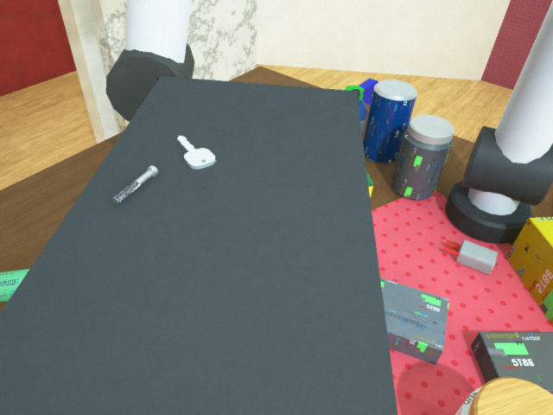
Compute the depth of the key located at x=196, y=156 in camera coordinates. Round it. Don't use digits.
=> Thirty-one centimetres
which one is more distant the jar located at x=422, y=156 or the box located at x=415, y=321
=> The jar
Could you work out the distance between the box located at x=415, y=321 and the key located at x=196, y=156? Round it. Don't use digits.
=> Twenty-nine centimetres
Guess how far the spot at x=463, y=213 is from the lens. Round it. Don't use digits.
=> Fifty-eight centimetres
